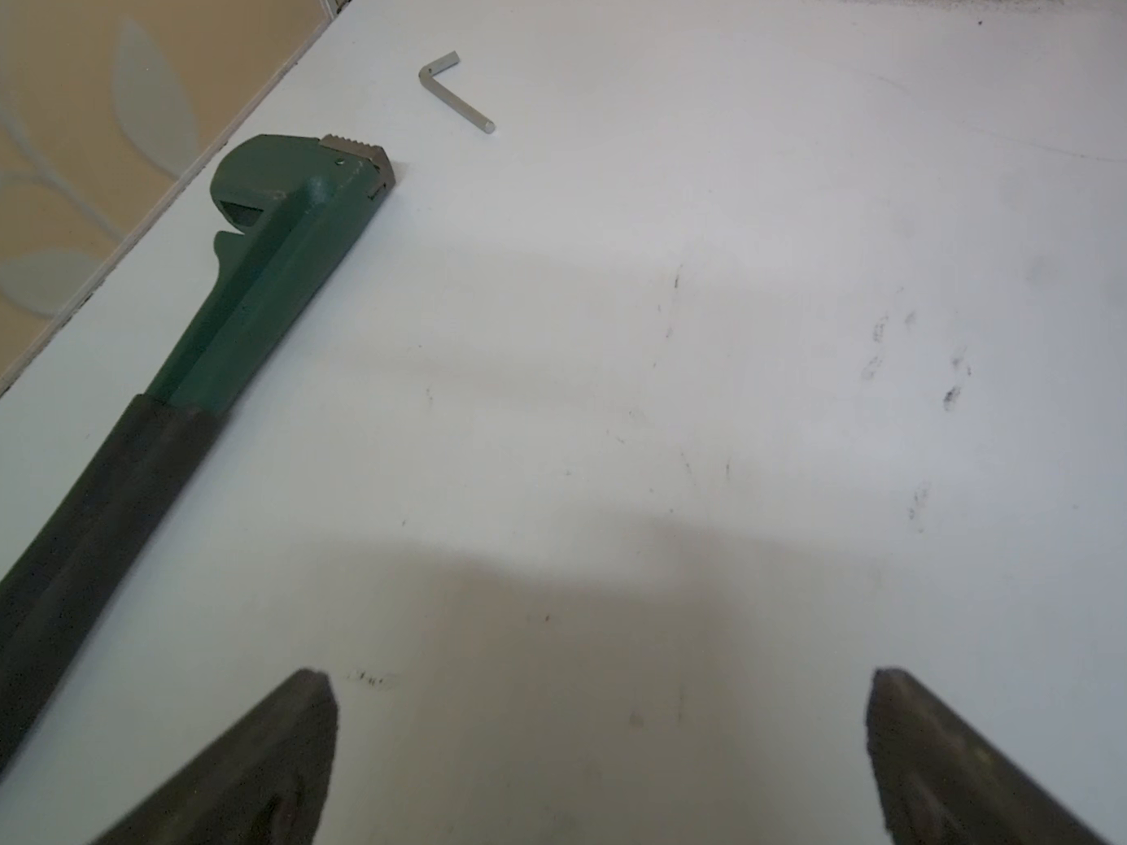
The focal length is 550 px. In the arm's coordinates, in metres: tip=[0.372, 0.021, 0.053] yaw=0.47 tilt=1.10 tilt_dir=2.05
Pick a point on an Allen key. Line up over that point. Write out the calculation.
Allen key: at (454, 91)
Going straight down, the gripper lands at: (603, 726)
Error right in the image ≈ -0.075 m
Error up in the image ≈ 0.261 m
Image right, in the arm's axes = (cos(yaw), sin(yaw)) = (cos(0.47), sin(0.47)) = (0.892, 0.453)
Image up, in the arm's axes = (-sin(yaw), cos(yaw)) = (-0.453, 0.892)
Move = error right × image right + error up × image up = -0.075 × (0.892, 0.453) + 0.261 × (-0.453, 0.892) = (-0.185, 0.199) m
New position = tip + move = (0.372, 0.021) + (-0.185, 0.199) = (0.187, 0.220) m
Distance to move = √((-0.185)² + 0.199²) = 0.272 m
Lined up to begin with (within 0.02 m)? 0.272 ≥ 0.02, so no
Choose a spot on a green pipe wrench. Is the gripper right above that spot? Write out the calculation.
Green pipe wrench: at (226, 327)
Going straight down, the gripper lands at: (603, 726)
Error right in the image ≈ -0.124 m
Error up in the image ≈ 0.105 m
Image right, in the arm's axes = (cos(yaw), sin(yaw)) = (cos(0.47), sin(0.47)) = (0.892, 0.453)
Image up, in the arm's axes = (-sin(yaw), cos(yaw)) = (-0.453, 0.892)
Move = error right × image right + error up × image up = -0.124 × (0.892, 0.453) + 0.105 × (-0.453, 0.892) = (-0.158, 0.037) m
New position = tip + move = (0.372, 0.021) + (-0.158, 0.037) = (0.214, 0.058) m
Distance to move = √((-0.158)² + 0.037²) = 0.162 m
Lined up (within 0.02 m)? 0.162 ≥ 0.02, so no
